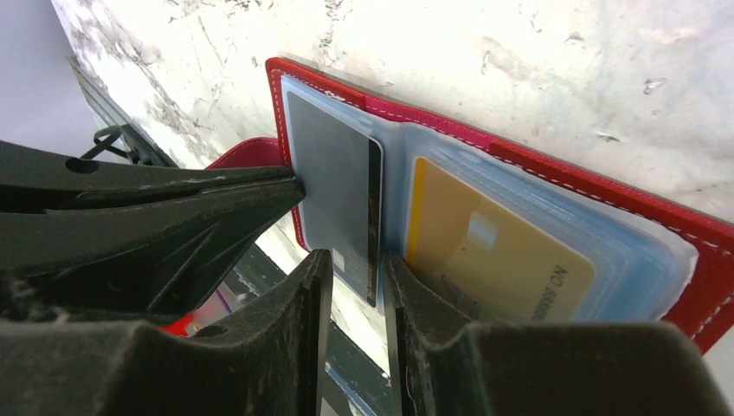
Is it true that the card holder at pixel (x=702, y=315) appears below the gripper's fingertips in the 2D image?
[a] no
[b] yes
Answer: [b] yes
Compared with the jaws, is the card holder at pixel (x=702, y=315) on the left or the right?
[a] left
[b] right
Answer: [b] right
